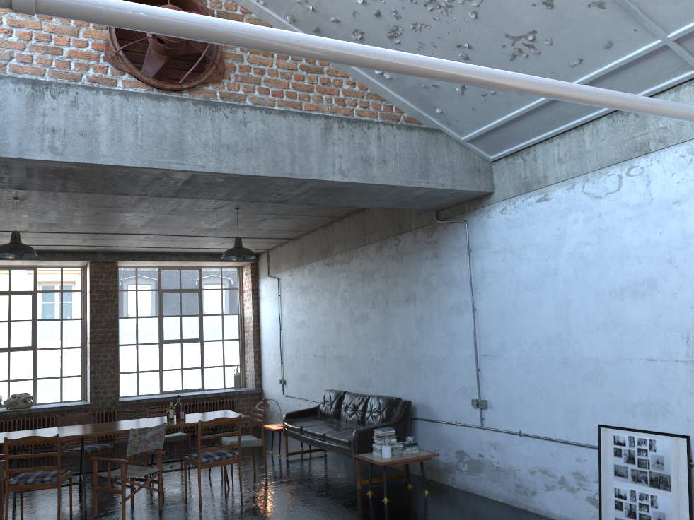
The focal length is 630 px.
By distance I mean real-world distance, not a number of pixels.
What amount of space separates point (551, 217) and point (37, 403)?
11128mm

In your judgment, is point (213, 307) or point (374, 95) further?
point (213, 307)

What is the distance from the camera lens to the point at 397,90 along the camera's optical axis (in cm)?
650

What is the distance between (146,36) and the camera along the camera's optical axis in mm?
5739

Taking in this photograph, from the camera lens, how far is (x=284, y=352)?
1286 cm

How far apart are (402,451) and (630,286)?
3523 millimetres

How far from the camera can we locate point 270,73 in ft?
20.1

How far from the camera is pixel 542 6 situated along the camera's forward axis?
4834 mm

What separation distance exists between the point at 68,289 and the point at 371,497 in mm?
8881

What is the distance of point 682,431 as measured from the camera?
5.00 meters

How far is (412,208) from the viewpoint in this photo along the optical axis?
7705mm

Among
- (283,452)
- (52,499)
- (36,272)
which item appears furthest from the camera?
(36,272)

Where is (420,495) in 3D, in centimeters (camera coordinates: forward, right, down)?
(735, 86, 277)

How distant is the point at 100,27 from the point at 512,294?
479 cm

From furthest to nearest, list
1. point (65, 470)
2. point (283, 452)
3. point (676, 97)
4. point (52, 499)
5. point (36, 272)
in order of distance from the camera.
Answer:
point (36, 272)
point (283, 452)
point (52, 499)
point (65, 470)
point (676, 97)

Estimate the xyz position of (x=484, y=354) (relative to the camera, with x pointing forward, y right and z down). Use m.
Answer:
(7.20, 1.57, 1.08)

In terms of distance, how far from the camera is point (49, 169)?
17.4 ft

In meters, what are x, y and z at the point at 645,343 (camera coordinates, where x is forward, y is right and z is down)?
(5.31, 2.52, 0.71)

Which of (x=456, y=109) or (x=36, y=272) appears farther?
(x=36, y=272)

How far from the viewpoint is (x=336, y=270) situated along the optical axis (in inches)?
422

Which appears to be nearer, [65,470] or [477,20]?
[477,20]

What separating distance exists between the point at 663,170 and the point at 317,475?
5944 millimetres

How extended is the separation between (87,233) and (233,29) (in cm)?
929
